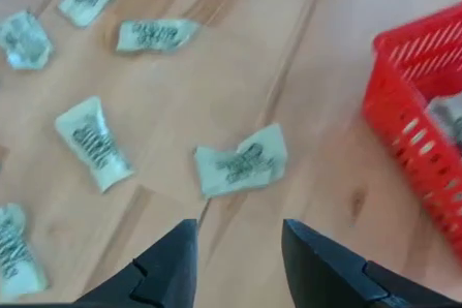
estimated depth of the crumpled packet = 20.5cm
